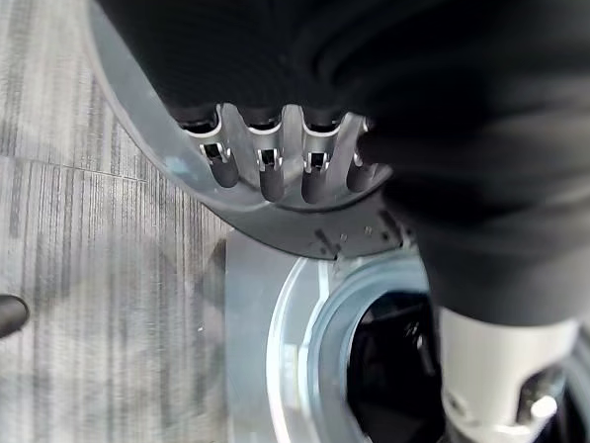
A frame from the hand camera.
Q: Quick check: how far is the spot at (x=335, y=48) from the spot at (x=281, y=42), in inches? Tell me briefly.
A: About 0.5 inches apart.
Q: Which is closest to the camera between the spot at (x=281, y=42) and the spot at (x=139, y=319)? Answer in a sentence.
A: The spot at (x=281, y=42) is closest.
Q: Is the spot at (x=183, y=115) more than 10 inches from where the picture was taken?
A: No
Q: Find the depth of the spot at (x=335, y=48). (in inches) Tell me briefly.
A: Looks like 2.5 inches.
Q: distance between the spot at (x=301, y=38) and the spot at (x=116, y=376), in inches? Tell me briefly.
A: About 22.6 inches.
Q: Under 1 inch from the camera, the spot at (x=301, y=38)?
A: No
Q: the spot at (x=533, y=316) further from lens than the spot at (x=116, y=376)
A: No
